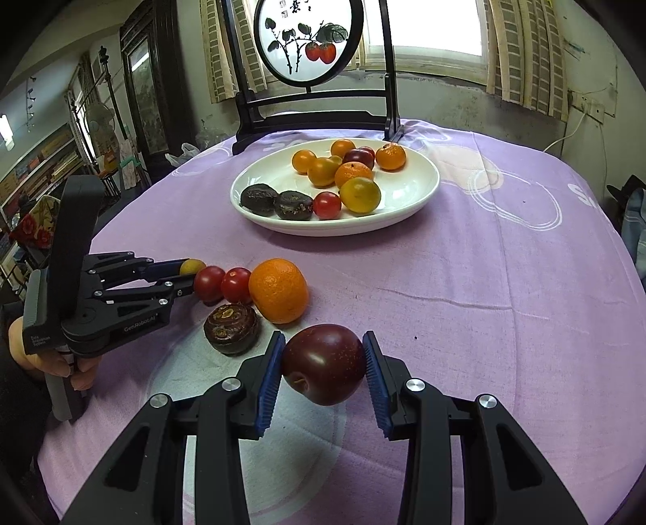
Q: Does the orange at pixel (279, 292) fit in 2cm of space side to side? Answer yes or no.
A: No
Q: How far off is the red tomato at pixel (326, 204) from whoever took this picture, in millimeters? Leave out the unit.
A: 236
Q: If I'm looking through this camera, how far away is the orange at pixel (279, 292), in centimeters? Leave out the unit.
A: 15.9
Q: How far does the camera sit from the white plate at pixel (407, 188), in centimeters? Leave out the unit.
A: 28.4
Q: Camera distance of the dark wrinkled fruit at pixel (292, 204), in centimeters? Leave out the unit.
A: 24.1
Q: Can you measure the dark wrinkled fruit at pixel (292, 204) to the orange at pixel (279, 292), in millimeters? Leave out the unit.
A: 116
